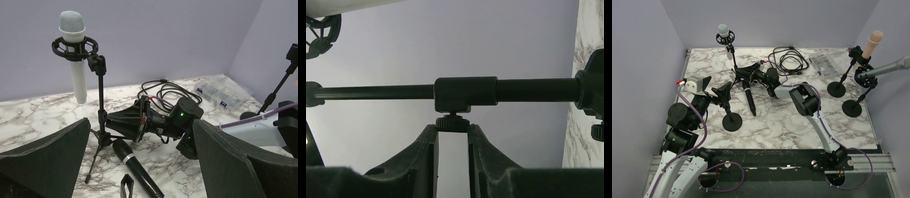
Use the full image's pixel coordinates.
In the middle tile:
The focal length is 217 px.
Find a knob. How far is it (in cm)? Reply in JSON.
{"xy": [453, 123], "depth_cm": 13.3}
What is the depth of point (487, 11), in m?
0.49
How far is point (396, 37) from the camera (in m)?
0.58
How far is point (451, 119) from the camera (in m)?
0.13
